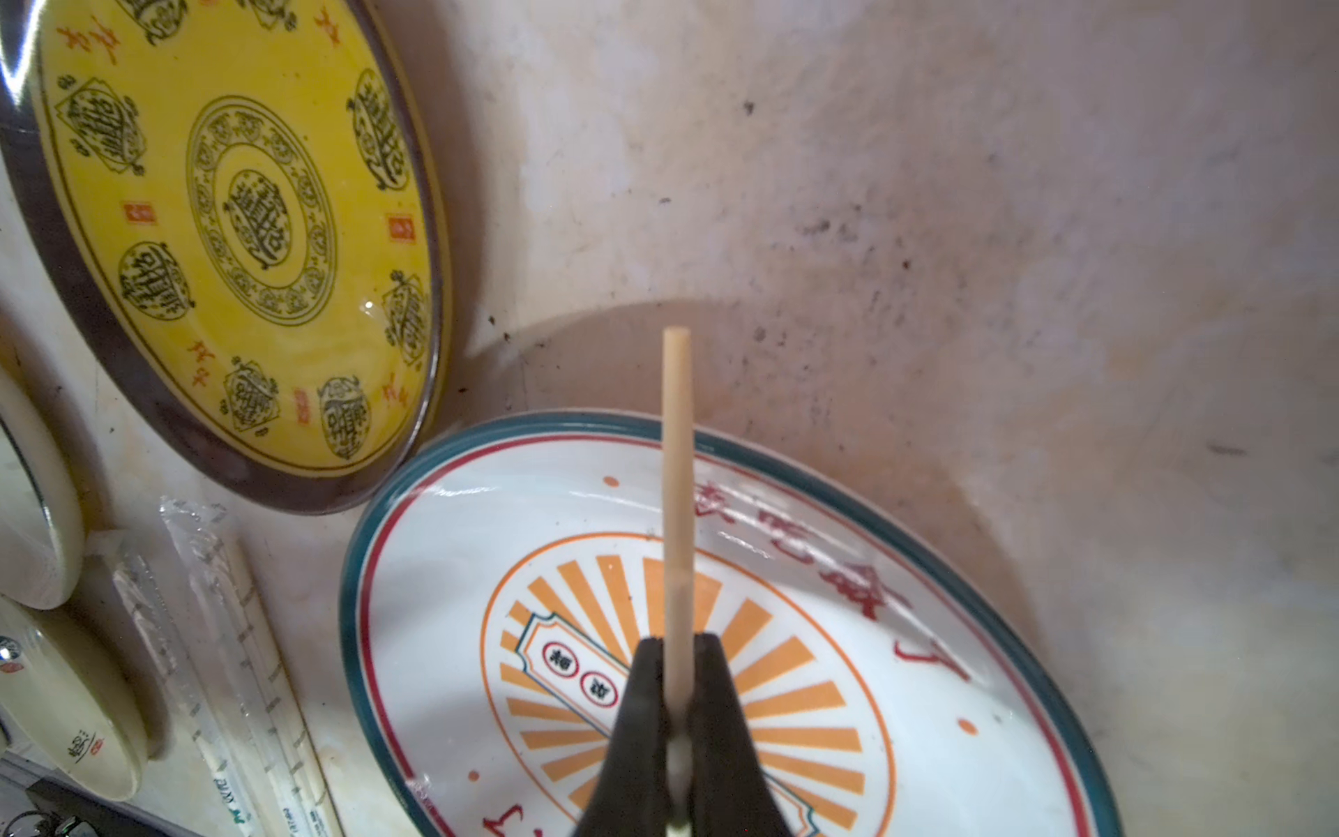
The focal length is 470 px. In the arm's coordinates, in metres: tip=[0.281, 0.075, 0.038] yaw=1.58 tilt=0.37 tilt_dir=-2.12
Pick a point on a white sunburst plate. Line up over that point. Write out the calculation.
White sunburst plate: at (913, 727)
Going straight down, the gripper lands at: (710, 594)
Offset right in the picture ≈ 0.050 m
Offset up in the picture ≈ -0.021 m
Picture right, in the arm's axes = (cos(yaw), sin(yaw)) = (cos(1.58), sin(1.58)) = (-0.009, 1.000)
Picture up, in the arm's axes = (-sin(yaw), cos(yaw)) = (-1.000, -0.009)
Move = offset right × picture right + offset up × picture up = 0.050 × (-0.009, 1.000) + (-0.021) × (-1.000, -0.009) = (0.021, 0.050) m
Goal = tip + move = (0.281, 0.075) + (0.021, 0.050) = (0.302, 0.125) m
Length of the move = √(0.021² + 0.050²) = 0.054 m
Already lined up (within 0.02 m)? 0.054 ≥ 0.02, so no
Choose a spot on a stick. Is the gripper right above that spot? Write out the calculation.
Stick: at (676, 620)
Going straight down, the gripper lands at: (710, 594)
Offset right in the picture ≈ 0.002 m
Offset up in the picture ≈ 0.020 m (measured in the arm's xy plane; from this camera angle, the point appears below the landing spot)
Picture right, in the arm's axes = (cos(yaw), sin(yaw)) = (cos(1.58), sin(1.58)) = (-0.009, 1.000)
Picture up, in the arm's axes = (-sin(yaw), cos(yaw)) = (-1.000, -0.009)
Move = offset right × picture right + offset up × picture up = 0.002 × (-0.009, 1.000) + 0.020 × (-1.000, -0.009) = (-0.020, 0.002) m
Goal = tip + move = (0.281, 0.075) + (-0.020, 0.002) = (0.261, 0.077) m
Length of the move = √((-0.020)² + 0.002²) = 0.02010 m
Lined up (within 0.02 m)? 0.02010 ≥ 0.02, so no
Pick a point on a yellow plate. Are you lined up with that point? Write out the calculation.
Yellow plate: at (234, 169)
Going straight down, the gripper lands at: (710, 594)
Offset right in the picture ≈ -0.137 m
Offset up in the picture ≈ 0.099 m
Picture right, in the arm's axes = (cos(yaw), sin(yaw)) = (cos(1.58), sin(1.58)) = (-0.009, 1.000)
Picture up, in the arm's axes = (-sin(yaw), cos(yaw)) = (-1.000, -0.009)
Move = offset right × picture right + offset up × picture up = -0.137 × (-0.009, 1.000) + 0.099 × (-1.000, -0.009) = (-0.098, -0.138) m
Goal = tip + move = (0.281, 0.075) + (-0.098, -0.138) = (0.183, -0.063) m
Length of the move = √((-0.098)² + (-0.138)²) = 0.169 m
Lined up (within 0.02 m)? 0.169 ≥ 0.02, so no
